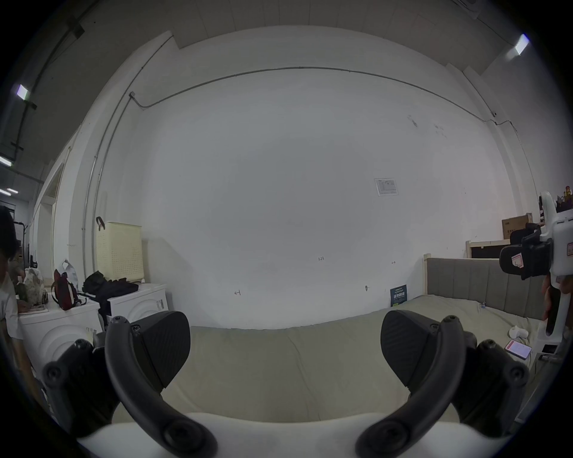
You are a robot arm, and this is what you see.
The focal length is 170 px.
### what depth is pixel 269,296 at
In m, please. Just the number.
1.17

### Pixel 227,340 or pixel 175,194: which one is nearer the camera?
pixel 227,340

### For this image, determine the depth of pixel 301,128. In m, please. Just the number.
1.34

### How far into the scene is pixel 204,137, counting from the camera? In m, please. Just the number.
1.35

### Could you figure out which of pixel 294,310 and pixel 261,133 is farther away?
pixel 261,133

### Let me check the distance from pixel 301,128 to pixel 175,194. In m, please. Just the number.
1.27

